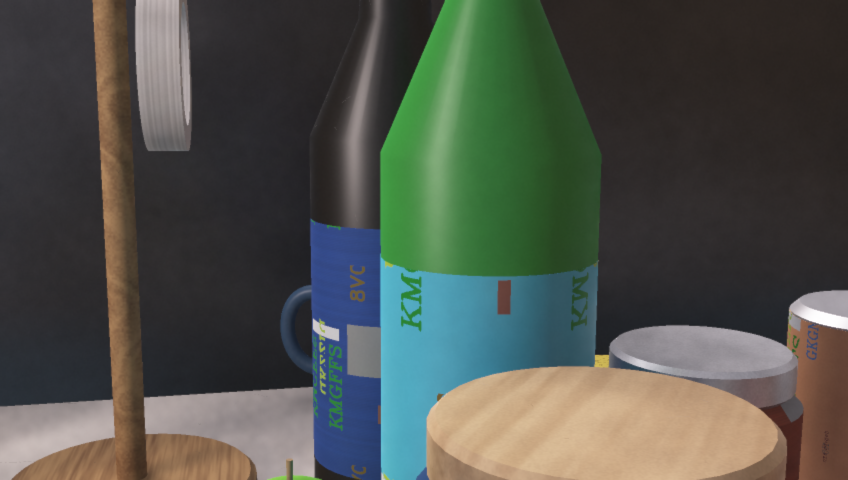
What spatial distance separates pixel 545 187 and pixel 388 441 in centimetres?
10.5

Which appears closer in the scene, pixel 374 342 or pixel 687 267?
pixel 374 342

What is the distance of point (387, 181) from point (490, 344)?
0.064 meters

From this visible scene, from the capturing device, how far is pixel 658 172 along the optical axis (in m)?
0.835

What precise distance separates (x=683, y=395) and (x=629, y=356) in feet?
0.393

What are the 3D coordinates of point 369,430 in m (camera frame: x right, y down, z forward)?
(-0.023, 0.082, 0.410)

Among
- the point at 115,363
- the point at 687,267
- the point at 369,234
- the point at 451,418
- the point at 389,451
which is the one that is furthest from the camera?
the point at 687,267

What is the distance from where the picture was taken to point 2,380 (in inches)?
29.32

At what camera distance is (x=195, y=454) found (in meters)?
0.510

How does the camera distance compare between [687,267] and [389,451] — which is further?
[687,267]

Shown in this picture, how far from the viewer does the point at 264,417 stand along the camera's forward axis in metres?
0.608

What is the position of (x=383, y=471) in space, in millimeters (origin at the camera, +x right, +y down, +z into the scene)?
(-14, 82, 341)

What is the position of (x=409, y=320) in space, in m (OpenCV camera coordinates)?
(-0.005, 0.026, 0.314)

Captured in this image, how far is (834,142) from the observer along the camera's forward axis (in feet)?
2.843

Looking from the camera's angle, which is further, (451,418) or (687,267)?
(687,267)

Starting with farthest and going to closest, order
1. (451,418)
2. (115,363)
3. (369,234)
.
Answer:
(115,363), (369,234), (451,418)

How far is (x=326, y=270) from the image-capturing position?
16.19 inches

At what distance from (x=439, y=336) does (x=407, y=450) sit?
44mm

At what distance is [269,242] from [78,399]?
195 mm

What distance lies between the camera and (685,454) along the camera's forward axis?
19.9cm

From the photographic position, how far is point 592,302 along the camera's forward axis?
32.3 centimetres

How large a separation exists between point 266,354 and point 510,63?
1.738 ft

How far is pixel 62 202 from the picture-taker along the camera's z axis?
2.406ft
